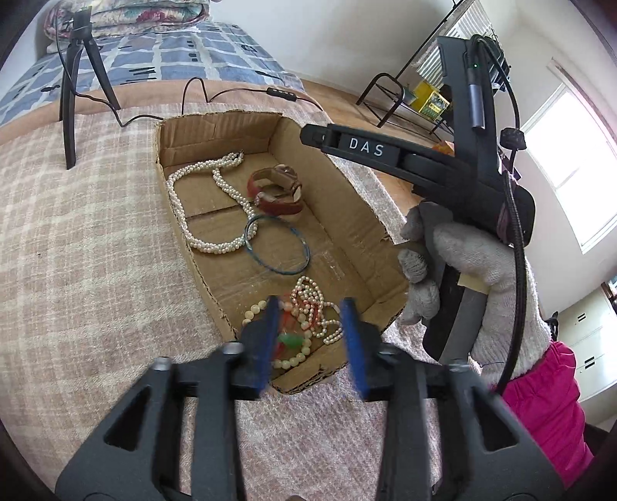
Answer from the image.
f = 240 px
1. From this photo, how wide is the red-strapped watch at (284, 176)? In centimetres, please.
~6.0 centimetres
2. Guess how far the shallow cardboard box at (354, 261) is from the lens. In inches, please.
~10.3 inches
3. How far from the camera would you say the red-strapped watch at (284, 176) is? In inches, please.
~10.1 inches
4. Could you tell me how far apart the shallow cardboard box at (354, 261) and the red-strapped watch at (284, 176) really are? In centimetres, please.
~12.3 centimetres
